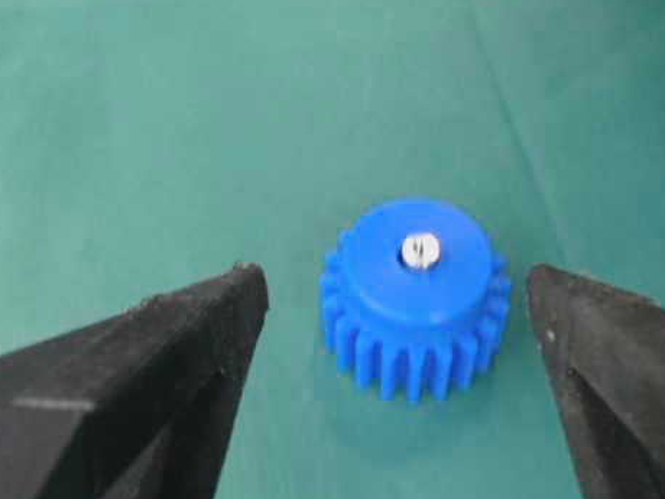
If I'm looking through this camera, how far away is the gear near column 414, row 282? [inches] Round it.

12 inches

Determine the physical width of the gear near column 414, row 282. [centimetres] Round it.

6 centimetres

